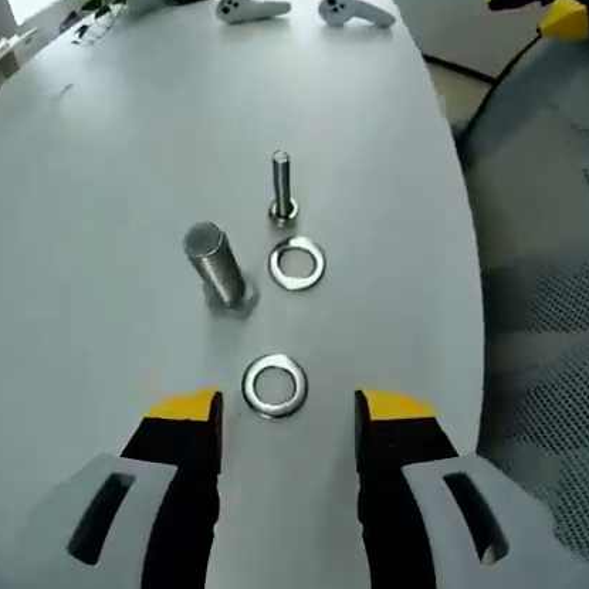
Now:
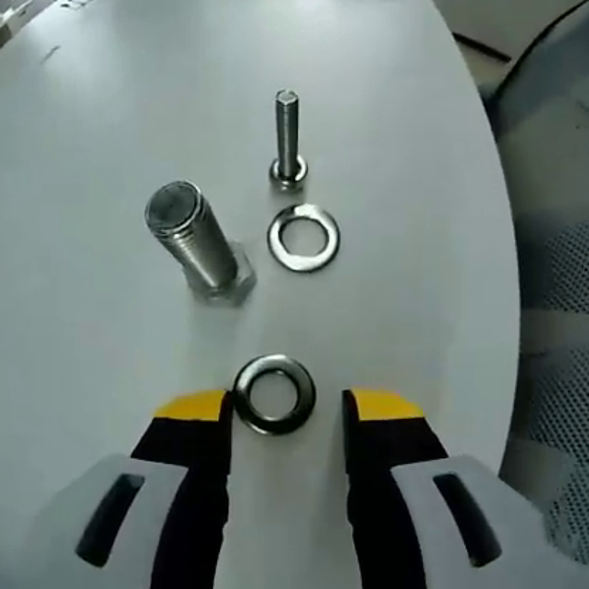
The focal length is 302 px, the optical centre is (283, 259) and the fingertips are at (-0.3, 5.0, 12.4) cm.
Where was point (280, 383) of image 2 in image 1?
[279, 377]
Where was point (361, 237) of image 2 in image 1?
[346, 263]
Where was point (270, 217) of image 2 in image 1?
[269, 248]
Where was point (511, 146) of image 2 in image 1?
[478, 178]
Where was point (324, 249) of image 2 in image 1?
[313, 272]
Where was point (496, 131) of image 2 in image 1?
[464, 166]
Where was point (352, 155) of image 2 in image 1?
[337, 194]
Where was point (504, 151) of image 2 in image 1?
[471, 183]
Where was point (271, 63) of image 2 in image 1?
[266, 106]
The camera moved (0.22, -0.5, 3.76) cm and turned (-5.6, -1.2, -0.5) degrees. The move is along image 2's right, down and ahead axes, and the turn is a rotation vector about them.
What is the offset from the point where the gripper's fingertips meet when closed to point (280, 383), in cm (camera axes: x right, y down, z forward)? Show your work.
Same point in image 1: (279, 377)
Lens distortion: small
Without the rotation = (279, 377) rotated by (5.6, 1.2, 0.5) degrees = (284, 344)
Parallax in y = 344 - 383 = -39 px
Pixels from centre = 344 - 259 = 85 px
Depth = (focal length * move down - pixels from centre * move ahead) / parallax = (302 * (-0.5) - 85 * 3.76) / (-39) = (-151 - 319.6) / (-39) = -470.6 / (-39) = 12.1 cm
Right of the camera: about -0.1 cm
Down from the camera: about 5.3 cm
From the fingertips = (right, down, depth) - fingertips = (-0.1, 5.3, 12.1) - (-0.3, 5.0, 12.4) = (0.2, 0.3, -0.3) cm
Between the fingers? yes
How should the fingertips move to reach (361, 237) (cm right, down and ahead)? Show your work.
Same point in image 1: (346, 263)
Lens distortion: too large to triangulate
Depth: about 15.3 cm
Right of the camera = (x - centre x) * depth / focal length = (361 - 283) * 15.3 / 302 = 4.0 cm
Down from the camera = (y - centre y) * depth / focal length = (237 - 259) * 15.3 / 302 = -1.1 cm
From the fingertips = (right, down, depth) - fingertips = (4.0, -1.1, 15.3) - (-0.3, 5.0, 12.4) = (4.3, -6.1, 2.9) cm
Between the fingers? no
